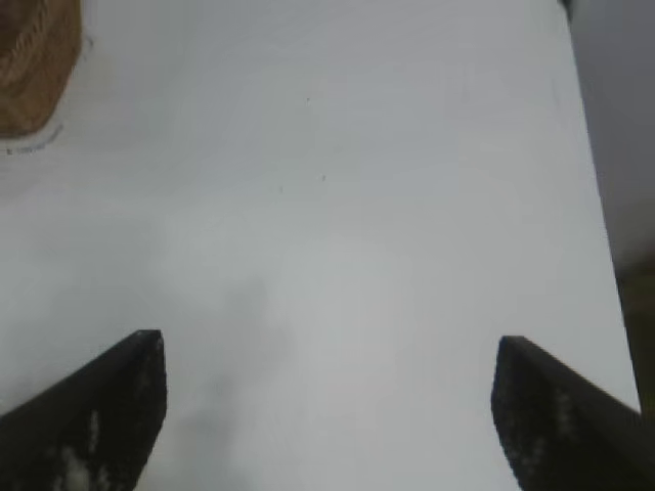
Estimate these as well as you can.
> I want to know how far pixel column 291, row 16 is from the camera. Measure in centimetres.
52.3 centimetres
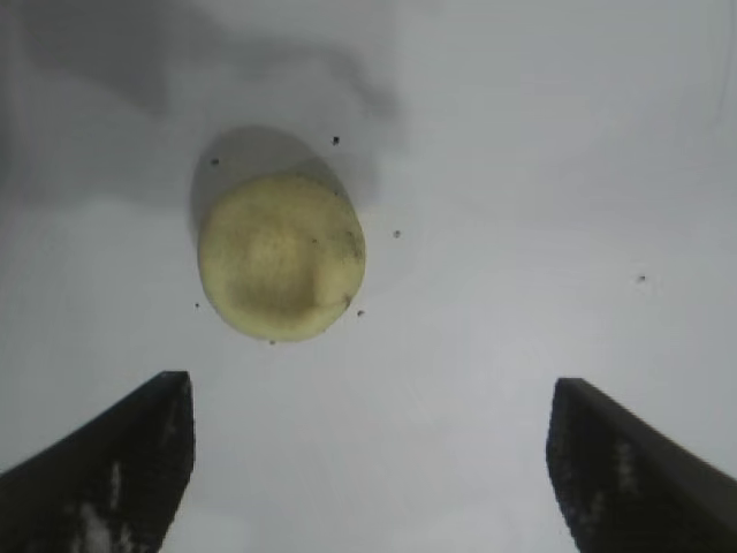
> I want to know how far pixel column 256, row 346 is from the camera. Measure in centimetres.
25.8 centimetres
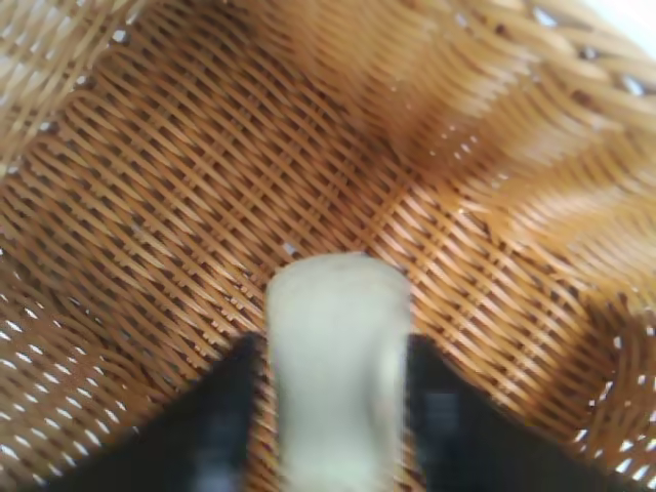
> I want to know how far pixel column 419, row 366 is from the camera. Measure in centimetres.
10.2 centimetres
